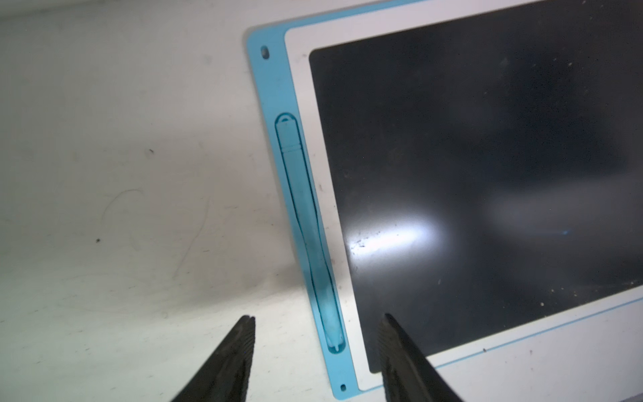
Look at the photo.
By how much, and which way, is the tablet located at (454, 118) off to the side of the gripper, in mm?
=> 69 millimeters right
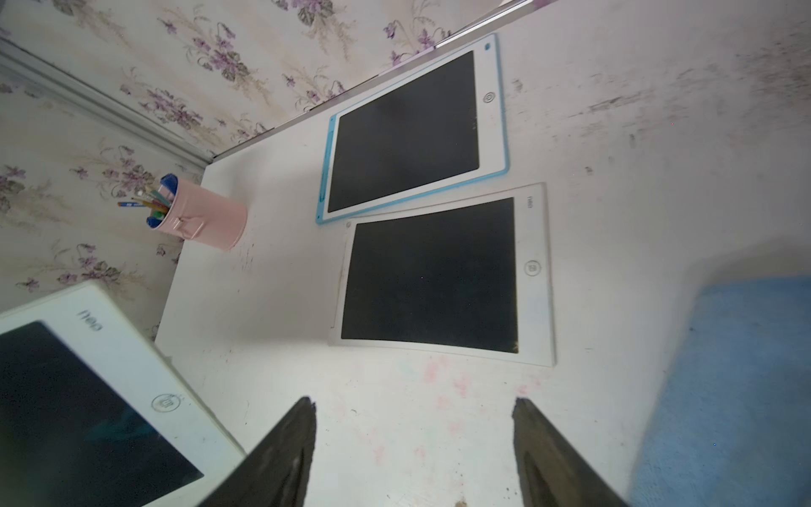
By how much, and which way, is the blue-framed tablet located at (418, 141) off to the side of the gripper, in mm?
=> 11 millimeters right
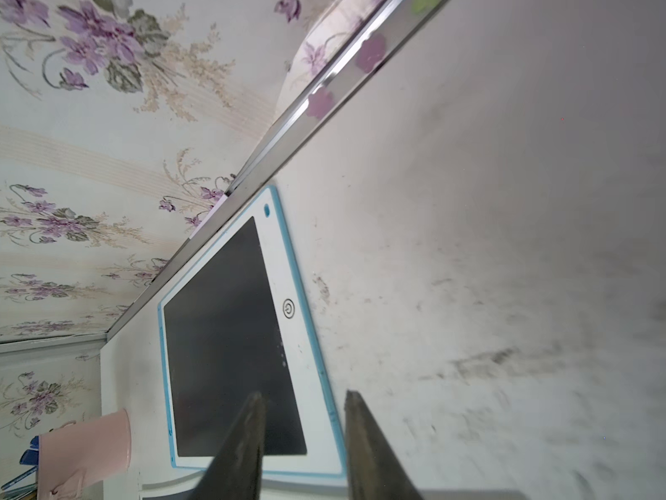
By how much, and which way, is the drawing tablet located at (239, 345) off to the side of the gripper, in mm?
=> 54 millimeters left
